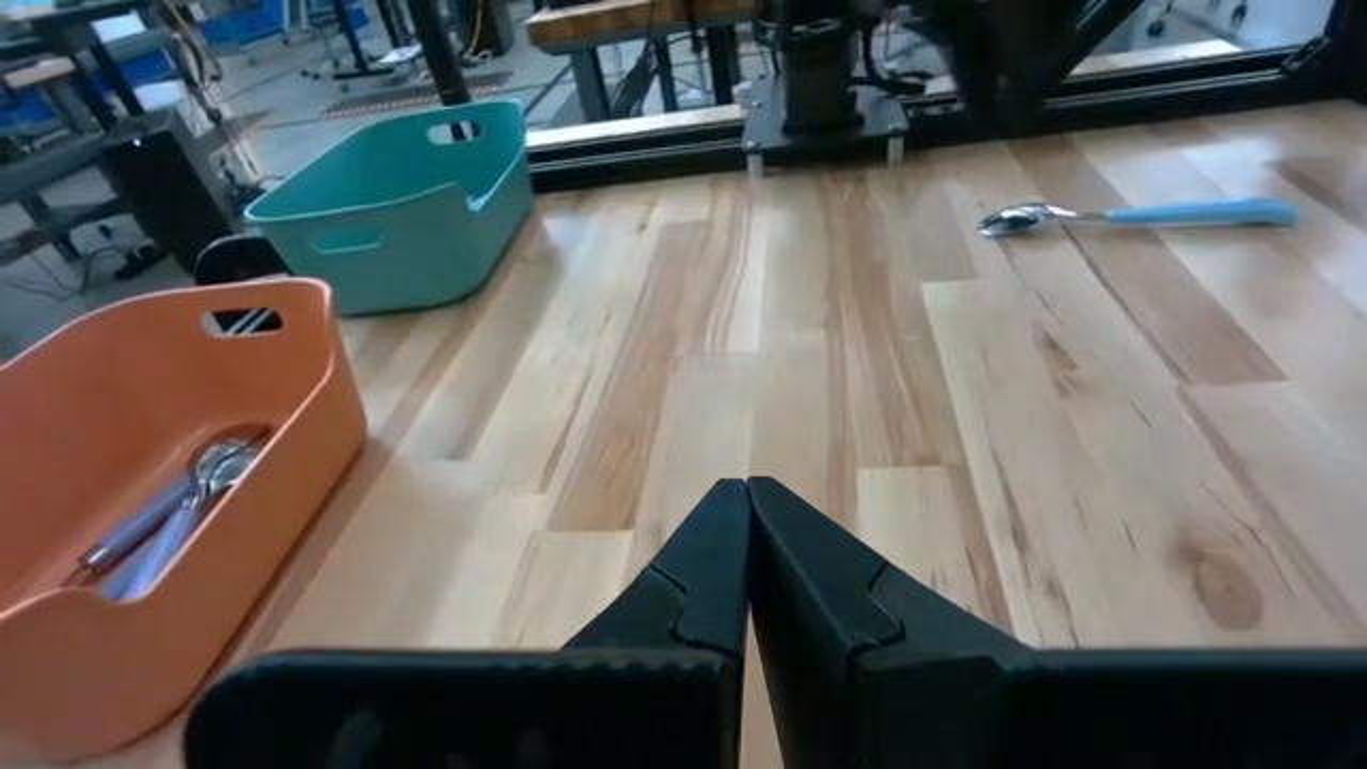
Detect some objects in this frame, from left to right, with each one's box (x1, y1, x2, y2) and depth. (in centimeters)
1. orange plastic basket: [0, 280, 365, 760]; 34.1 cm
2. teal plastic basket: [246, 100, 532, 314]; 40.8 cm
3. spoon with blue handle: [978, 199, 1299, 237]; 41.2 cm

